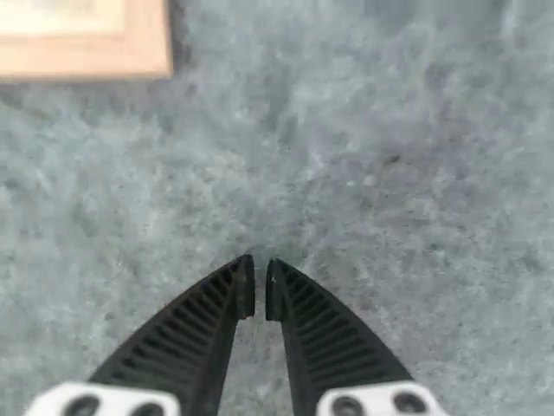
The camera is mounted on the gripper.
(1) Range to the spot at pixel 168,198?
Options: 2 cm | 5 cm | 12 cm
Solution: 12 cm
(2) Out of the spot at pixel 203,185 and the spot at pixel 424,359, which is closer in?
Options: the spot at pixel 203,185 | the spot at pixel 424,359
Solution: the spot at pixel 203,185
(3) Range to the spot at pixel 195,113?
Options: 12 cm | 17 cm
Solution: 12 cm
(4) Does the spot at pixel 388,340 sit beyond the 6 cm mark from the camera?
Options: No | Yes
Solution: Yes
(5) Estimate the distance from the camera to the spot at pixel 404,388.
Options: 4 cm | 1 cm | 8 cm | 2 cm
Solution: 8 cm
(6) How far into the scene is the spot at pixel 249,175, counting from the camera?
Options: 21 cm | 4 cm | 12 cm | 7 cm
Solution: 12 cm
(7) From the spot at pixel 168,198, how far is the spot at pixel 424,359?
Options: 21 cm | 11 cm
Solution: 11 cm
